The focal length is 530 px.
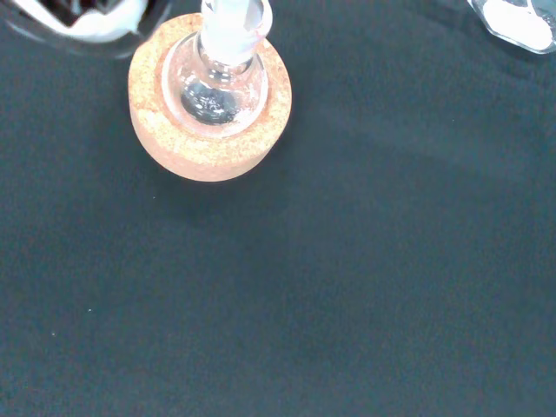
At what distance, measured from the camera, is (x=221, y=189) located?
0.911 ft

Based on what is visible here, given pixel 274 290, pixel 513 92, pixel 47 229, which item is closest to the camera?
pixel 47 229

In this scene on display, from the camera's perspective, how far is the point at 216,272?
26.9 cm

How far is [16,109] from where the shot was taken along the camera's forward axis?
0.260 metres

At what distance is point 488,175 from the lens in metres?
0.321

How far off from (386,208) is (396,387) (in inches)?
3.78

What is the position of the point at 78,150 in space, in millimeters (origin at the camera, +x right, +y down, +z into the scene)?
(-99, -29, 263)

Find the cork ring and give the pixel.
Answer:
(175, 152)

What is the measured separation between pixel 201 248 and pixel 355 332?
93mm

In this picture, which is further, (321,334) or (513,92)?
(513,92)

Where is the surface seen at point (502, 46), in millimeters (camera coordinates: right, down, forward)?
(142, -104, 342)

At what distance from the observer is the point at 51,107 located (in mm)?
264

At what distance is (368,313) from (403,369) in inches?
1.36

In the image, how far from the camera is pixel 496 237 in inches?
12.34

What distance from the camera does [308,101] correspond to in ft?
0.985

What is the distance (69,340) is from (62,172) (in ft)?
0.262

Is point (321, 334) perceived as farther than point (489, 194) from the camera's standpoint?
No

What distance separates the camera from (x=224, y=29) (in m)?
0.201
